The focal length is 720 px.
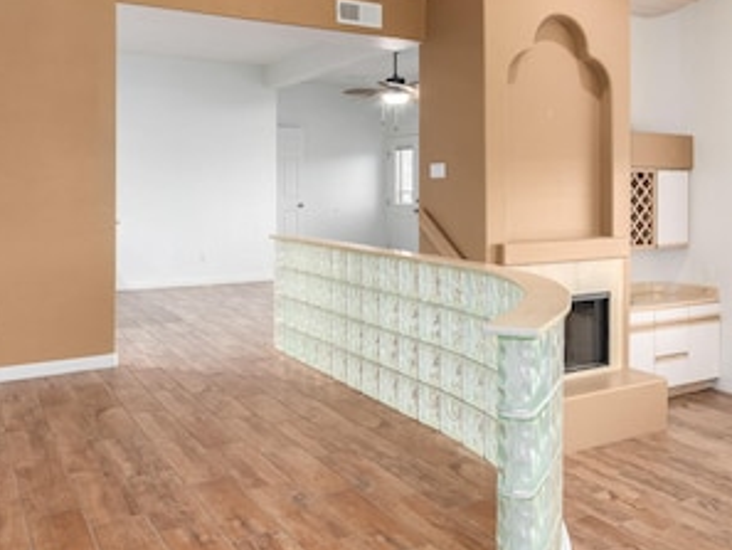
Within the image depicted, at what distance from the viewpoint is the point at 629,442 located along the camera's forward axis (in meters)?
4.37

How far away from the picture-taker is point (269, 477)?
134 inches

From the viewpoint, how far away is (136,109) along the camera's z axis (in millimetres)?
9466

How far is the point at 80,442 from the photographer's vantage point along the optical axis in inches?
150

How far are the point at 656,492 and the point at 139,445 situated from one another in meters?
2.59

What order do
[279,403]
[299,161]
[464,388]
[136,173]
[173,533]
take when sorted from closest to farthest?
[173,533] → [464,388] → [279,403] → [136,173] → [299,161]

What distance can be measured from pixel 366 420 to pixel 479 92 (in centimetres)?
233

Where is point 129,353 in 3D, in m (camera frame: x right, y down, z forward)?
(-1.82, 0.58, 5.83)

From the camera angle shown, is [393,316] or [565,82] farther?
[565,82]

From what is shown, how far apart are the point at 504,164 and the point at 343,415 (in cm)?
203

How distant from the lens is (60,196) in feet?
16.2

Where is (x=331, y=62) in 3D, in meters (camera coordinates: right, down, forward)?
(-0.39, -2.51, 8.25)

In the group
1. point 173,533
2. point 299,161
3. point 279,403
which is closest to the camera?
point 173,533

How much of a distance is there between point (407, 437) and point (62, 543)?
172 centimetres

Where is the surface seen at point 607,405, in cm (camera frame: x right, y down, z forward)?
(146, 77, 430)

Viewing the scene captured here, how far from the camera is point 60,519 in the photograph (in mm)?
2995

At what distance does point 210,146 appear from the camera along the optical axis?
10.0 metres

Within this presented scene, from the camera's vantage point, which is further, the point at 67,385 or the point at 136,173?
the point at 136,173

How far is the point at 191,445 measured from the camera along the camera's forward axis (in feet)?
12.5

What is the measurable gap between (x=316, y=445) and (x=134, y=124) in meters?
6.93

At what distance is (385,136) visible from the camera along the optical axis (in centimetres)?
1243

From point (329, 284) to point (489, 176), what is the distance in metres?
1.34

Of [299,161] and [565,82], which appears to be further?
[299,161]
